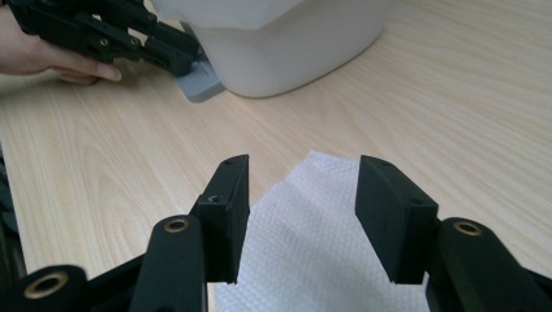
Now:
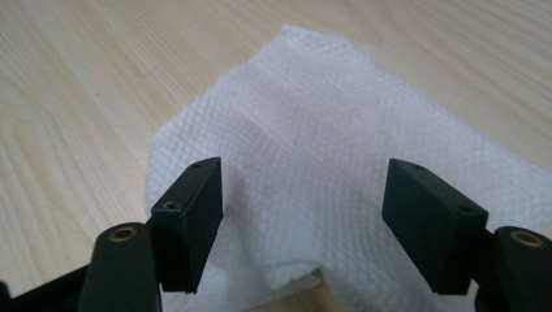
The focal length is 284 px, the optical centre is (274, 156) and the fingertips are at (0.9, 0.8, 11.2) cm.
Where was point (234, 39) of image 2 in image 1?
[275, 160]
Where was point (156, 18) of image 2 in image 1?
[218, 141]
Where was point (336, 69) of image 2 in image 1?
[349, 185]
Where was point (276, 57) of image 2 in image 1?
[305, 176]
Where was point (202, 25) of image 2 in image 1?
[251, 147]
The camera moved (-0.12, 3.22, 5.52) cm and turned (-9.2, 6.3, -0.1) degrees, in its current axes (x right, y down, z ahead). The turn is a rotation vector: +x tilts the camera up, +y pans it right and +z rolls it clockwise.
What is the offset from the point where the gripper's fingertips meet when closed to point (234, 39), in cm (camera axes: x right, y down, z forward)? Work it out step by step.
In image 1: (275, 160)
Lens distortion: small
Corrected for the turn = (275, 160) rotated by (9.2, -6.3, 0.1) degrees = (243, 114)
Parallax in y = 114 - 39 = 75 px
Pixels from centre = 114 - 156 = -42 px
Depth = (focal length * move down - pixels from centre * move ahead) / parallax = (284 * 3.22 - (-42) * 5.52) / 75 = (914.48 - (-231.84)) / 75 = 1146.32 / 75 = 15.3 cm
Right of the camera = (x - centre x) * depth / focal length = (234 - 274) * 15.3 / 284 = -2.2 cm
Down from the camera = (y - centre y) * depth / focal length = (39 - 156) * 15.3 / 284 = -6.3 cm
Offset = (right, down, depth) - fingertips = (-2.2, -6.3, 15.3) - (0.9, 0.8, 11.2) = (-3.1, -7.1, 4.1) cm
Between the fingers? no
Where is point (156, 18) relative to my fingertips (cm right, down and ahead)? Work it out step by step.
In image 1: (218, 141)
Lens distortion: small
Corrected for the turn = (218, 141) rotated by (9.2, -6.3, 0.1) degrees = (183, 93)
Parallax in y = 93 - 18 = 75 px
Pixels from centre = 93 - 156 = -63 px
Depth = (focal length * move down - pixels from centre * move ahead) / parallax = (284 * 3.22 - (-63) * 5.52) / 75 = (914.48 - (-347.76)) / 75 = 1262.24 / 75 = 16.8 cm
Right of the camera ~ -7.1 cm
Down from the camera ~ -8.3 cm
Offset = (right, down, depth) - fingertips = (-7.1, -8.3, 16.8) - (0.9, 0.8, 11.2) = (-8.0, -9.1, 5.6) cm
Between the fingers? no
